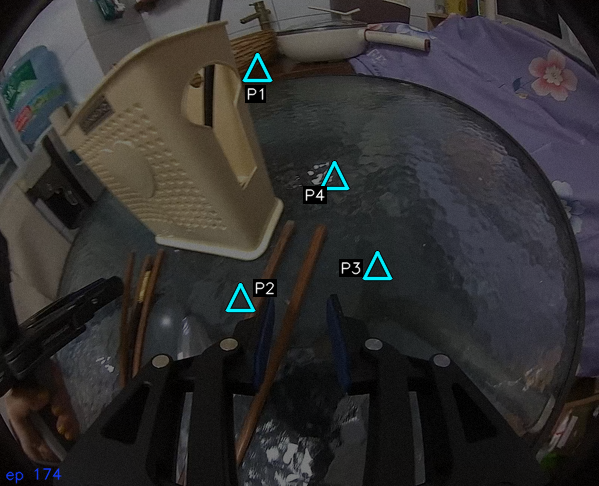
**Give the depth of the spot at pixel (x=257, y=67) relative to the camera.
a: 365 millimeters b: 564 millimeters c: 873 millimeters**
b

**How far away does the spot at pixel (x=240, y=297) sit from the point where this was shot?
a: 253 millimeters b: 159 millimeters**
b

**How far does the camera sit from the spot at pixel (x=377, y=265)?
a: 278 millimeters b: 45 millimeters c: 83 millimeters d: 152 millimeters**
d

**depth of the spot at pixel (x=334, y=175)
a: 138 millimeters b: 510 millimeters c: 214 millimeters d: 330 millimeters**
c

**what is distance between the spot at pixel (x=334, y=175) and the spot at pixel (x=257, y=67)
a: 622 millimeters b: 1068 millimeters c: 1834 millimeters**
a

